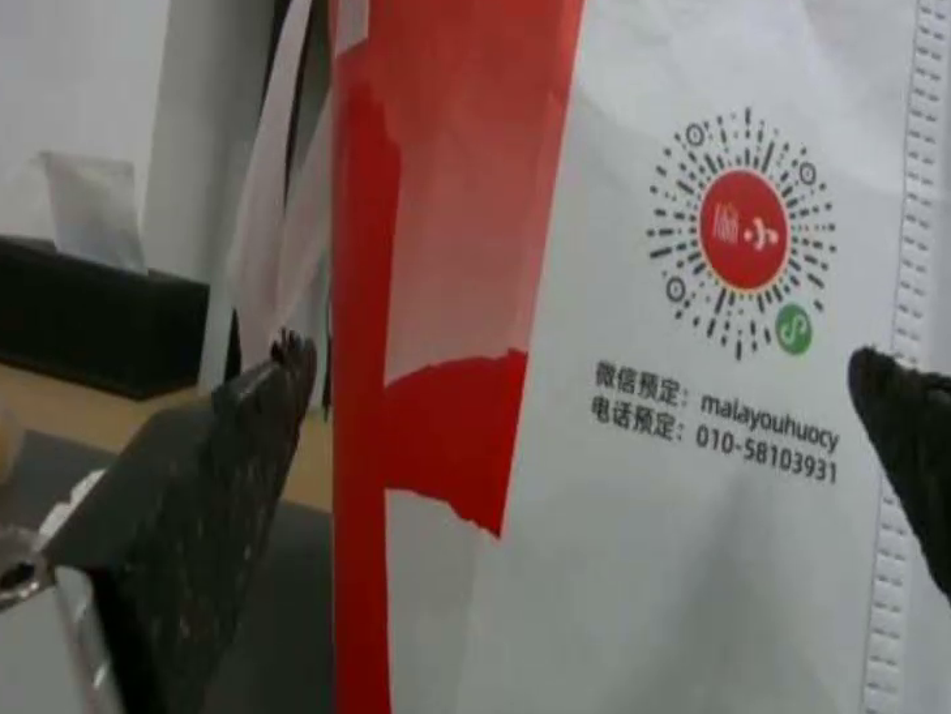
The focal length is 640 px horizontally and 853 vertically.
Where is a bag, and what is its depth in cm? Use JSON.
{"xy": [639, 176], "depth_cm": 15.0}
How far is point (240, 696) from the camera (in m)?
0.30
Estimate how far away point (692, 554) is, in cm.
14.4
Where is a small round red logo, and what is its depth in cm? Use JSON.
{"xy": [744, 226], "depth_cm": 15.1}
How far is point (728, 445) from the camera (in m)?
0.14
